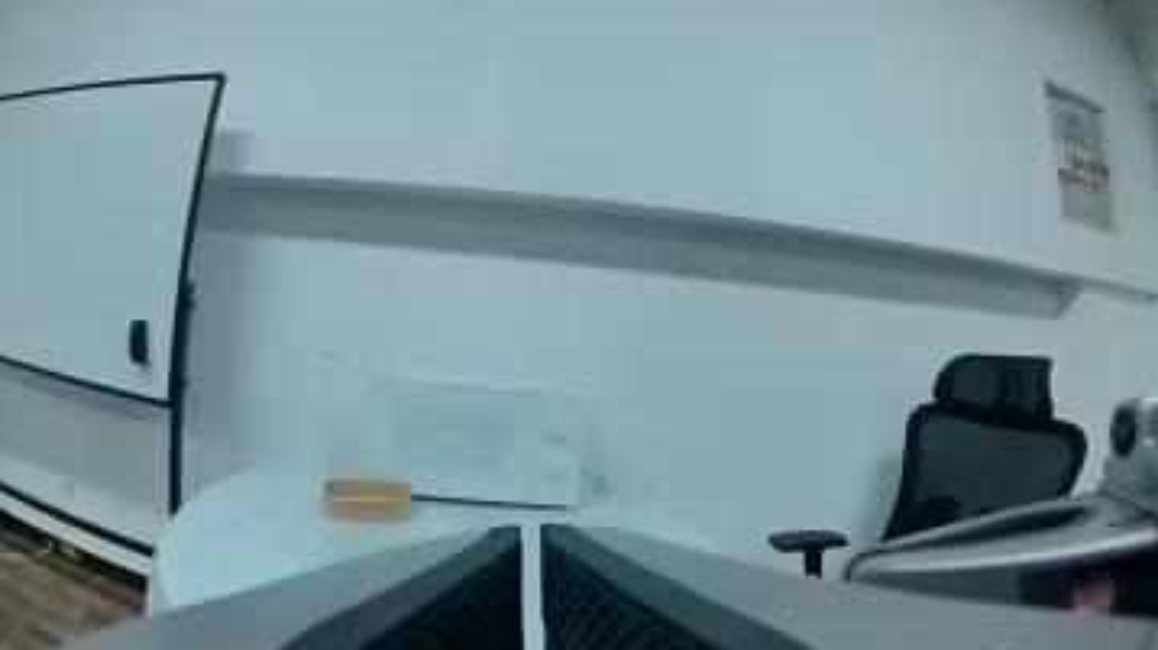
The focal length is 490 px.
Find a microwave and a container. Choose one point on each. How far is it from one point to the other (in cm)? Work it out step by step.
Microwave: pixel (477, 434), depth ~ 97.4 cm
Container: pixel (367, 496), depth ~ 85.7 cm
Offset in the image plane ~ 22.0 cm
Depth offset = 97.4 - 85.7 = 11.7 cm
Distance = sqrt(offset in the image plane**2 + depth offset**2) = sqrt(22.0**2 + 11.7**2) = 24.9 cm
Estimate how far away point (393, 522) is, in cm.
84.0
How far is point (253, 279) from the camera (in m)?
1.42
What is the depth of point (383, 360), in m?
1.39
